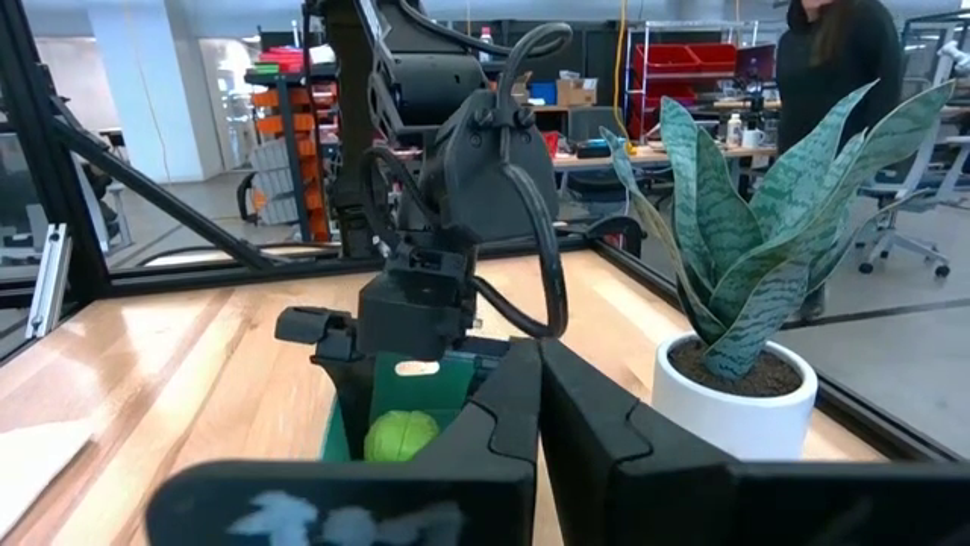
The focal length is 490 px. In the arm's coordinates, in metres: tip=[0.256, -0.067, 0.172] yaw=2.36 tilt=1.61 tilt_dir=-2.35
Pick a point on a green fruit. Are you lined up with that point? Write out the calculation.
Green fruit: pixel (402, 431)
Where the gripper would land if lowered straight down: below the image
Gap right in the image ≈ -0.071 m
Gap up in the image ≈ 0.168 m
Image right, in the arm's axes = (cos(yaw), sin(yaw)) = (cos(2.36), sin(2.36)) = (-0.710, 0.704)
Image up, in the arm's axes = (-sin(yaw), cos(yaw)) = (-0.704, -0.710)
Move = gap right × image right + gap up × image up = -0.071 × (-0.710, 0.704) + 0.168 × (-0.704, -0.710) = (-0.068, -0.169) m
Goal = tip + move = (0.256, -0.067) + (-0.068, -0.169) = (0.188, -0.236) m
Distance to move = √((-0.068)² + (-0.169)²) = 0.182 m
Lined up (within 0.02 m)? 0.182 ≥ 0.02, so no
